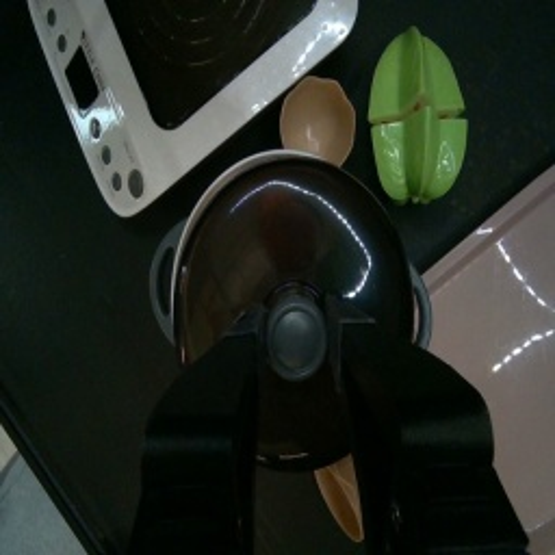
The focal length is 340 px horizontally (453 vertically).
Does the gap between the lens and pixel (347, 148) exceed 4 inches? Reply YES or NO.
YES.

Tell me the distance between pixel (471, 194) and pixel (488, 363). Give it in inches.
3.2 inches.

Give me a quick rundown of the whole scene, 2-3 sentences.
A gripper is over the knob of a dark, shiny lid on a pot with grey side handles, all on a black surface. A light-coloured panel with round buttons and a dark plate, probably a toy cooktop, is at the upper left, and a green star-fruit-like item is at the upper right. A tan spoon or ladle shows from under the pot, and a pale pink tray-like surface is on the right.

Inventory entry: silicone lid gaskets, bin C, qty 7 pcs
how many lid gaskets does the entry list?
7 pcs

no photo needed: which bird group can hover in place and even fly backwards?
Hummingbirds can hover in place and fly backwards.

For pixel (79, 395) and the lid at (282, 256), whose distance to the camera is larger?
Pixel (79, 395).

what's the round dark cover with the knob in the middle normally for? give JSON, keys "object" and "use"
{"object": "pot lid", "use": "covering a pot to keep heat and steam in while cooking"}

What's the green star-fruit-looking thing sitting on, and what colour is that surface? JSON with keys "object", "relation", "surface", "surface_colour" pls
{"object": "green fruit-like item", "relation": "on", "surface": "tabletop", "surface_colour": "black"}

